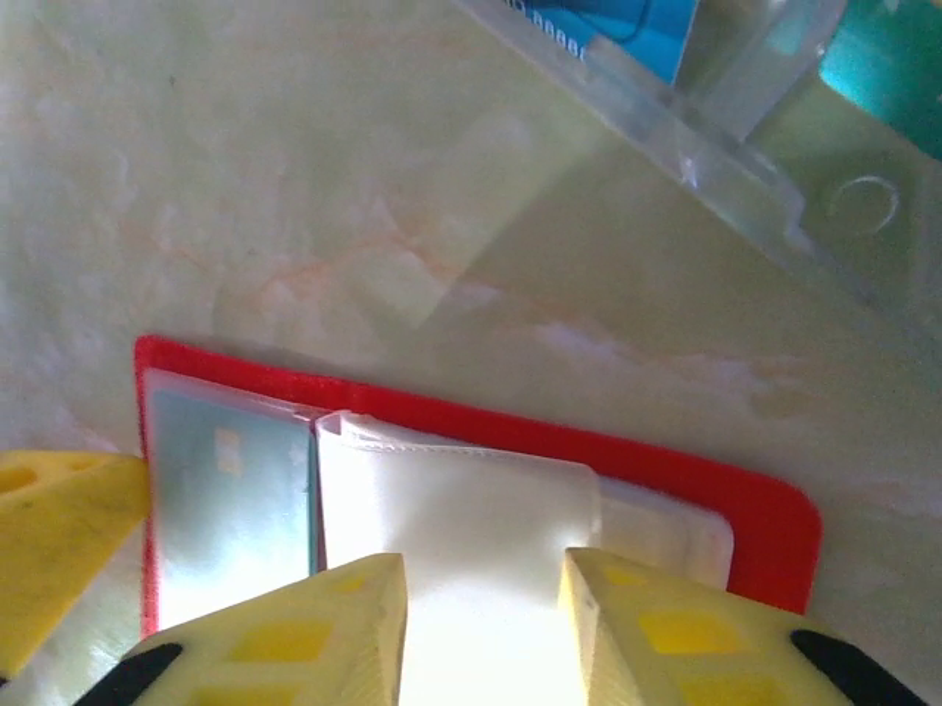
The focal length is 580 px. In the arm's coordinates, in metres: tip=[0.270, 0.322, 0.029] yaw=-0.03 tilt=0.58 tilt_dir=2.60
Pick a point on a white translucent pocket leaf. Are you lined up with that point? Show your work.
White translucent pocket leaf: pixel (457, 508)
Where the gripper would land: (511, 552)
Gap right in the picture ≈ -0.010 m
Gap up in the picture ≈ 0.007 m
Picture right, in the arm's axes = (cos(yaw), sin(yaw)) = (cos(-0.03), sin(-0.03)) = (1.000, -0.030)
Picture up, in the arm's axes = (-sin(yaw), cos(yaw)) = (0.030, 1.000)
Move = gap right · picture right + gap up · picture up = -0.010 · (1.000, -0.030) + 0.007 · (0.030, 1.000) = (-0.010, 0.007) m
New position = tip + move = (0.270, 0.322) + (-0.010, 0.007) = (0.260, 0.329) m
Distance to move = √((-0.010)² + 0.007²) = 0.012 m
Lined up (within 0.02 m)? 0.012 < 0.02, so yes
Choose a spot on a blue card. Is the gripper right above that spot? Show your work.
Blue card: pixel (633, 30)
Where the gripper would land: (511, 552)
Gap right in the picture ≈ 0.024 m
Gap up in the picture ≈ 0.077 m
Picture right, in the arm's axes = (cos(yaw), sin(yaw)) = (cos(-0.03), sin(-0.03)) = (1.000, -0.030)
Picture up, in the arm's axes = (-sin(yaw), cos(yaw)) = (0.030, 1.000)
Move = gap right · picture right + gap up · picture up = 0.024 · (1.000, -0.030) + 0.077 · (0.030, 1.000) = (0.026, 0.076) m
New position = tip + move = (0.270, 0.322) + (0.026, 0.076) = (0.296, 0.398) m
Distance to move = √(0.026² + 0.076²) = 0.080 m
Lined up (within 0.02 m)? 0.080 ≥ 0.02, so no
